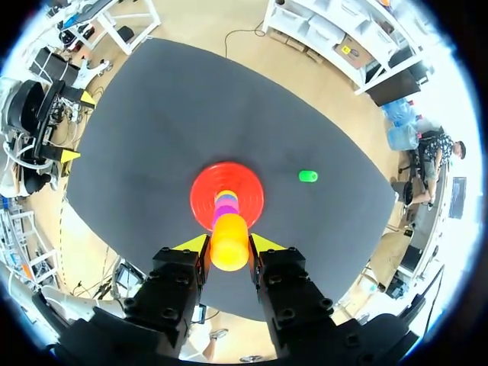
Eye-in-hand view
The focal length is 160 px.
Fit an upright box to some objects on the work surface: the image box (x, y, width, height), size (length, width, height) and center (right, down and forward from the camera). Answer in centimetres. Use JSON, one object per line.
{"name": "green cylinder", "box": [298, 170, 20, 12], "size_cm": [3.0, 2.9, 5.3], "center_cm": [15.2, -1.6, 37.0]}

